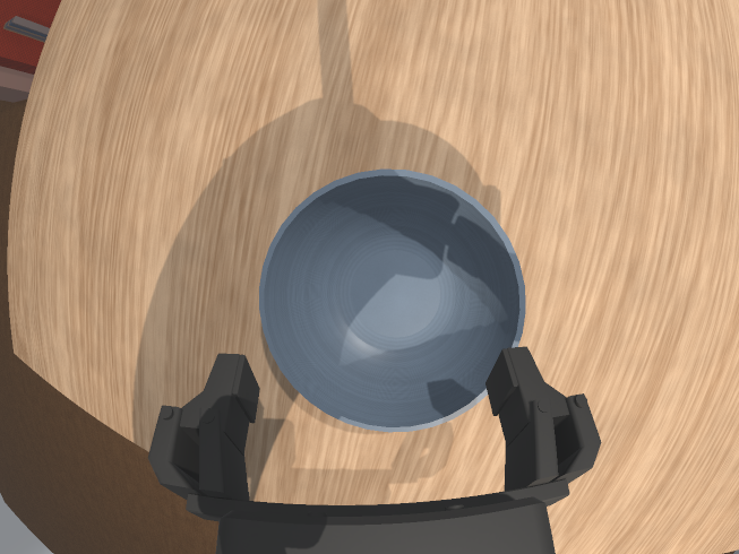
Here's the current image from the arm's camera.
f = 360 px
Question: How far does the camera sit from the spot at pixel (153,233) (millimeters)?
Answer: About 235 millimetres.

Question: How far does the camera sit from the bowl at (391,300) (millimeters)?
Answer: About 207 millimetres.

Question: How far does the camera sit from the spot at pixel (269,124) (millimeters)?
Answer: About 209 millimetres.

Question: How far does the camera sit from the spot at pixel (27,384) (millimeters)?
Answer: About 1598 millimetres.

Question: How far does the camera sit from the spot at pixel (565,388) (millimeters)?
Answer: About 199 millimetres.

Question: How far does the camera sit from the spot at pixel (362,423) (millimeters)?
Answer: About 174 millimetres.

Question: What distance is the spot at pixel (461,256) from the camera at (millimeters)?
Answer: About 189 millimetres.

